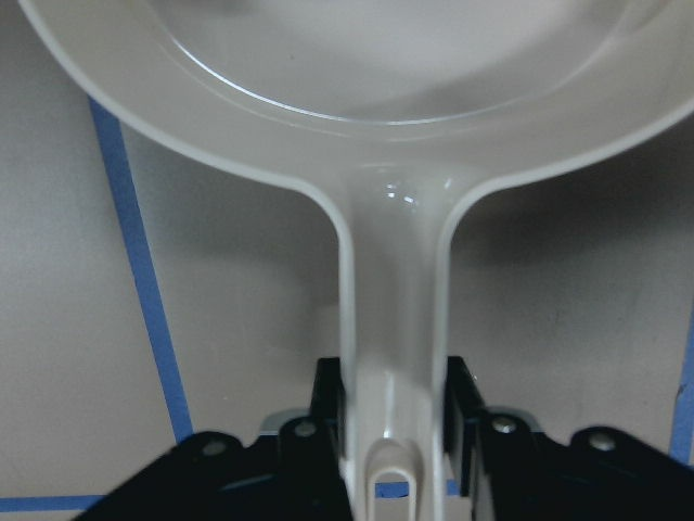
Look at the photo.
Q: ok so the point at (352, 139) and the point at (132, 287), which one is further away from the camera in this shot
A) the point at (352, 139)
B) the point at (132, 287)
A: B)
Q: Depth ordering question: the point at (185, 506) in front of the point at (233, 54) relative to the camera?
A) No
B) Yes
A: B)
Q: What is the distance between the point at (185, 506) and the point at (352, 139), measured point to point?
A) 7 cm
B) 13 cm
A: B)
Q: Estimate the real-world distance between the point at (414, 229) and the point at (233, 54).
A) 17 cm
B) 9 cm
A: B)
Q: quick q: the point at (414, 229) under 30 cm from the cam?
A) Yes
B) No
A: A)
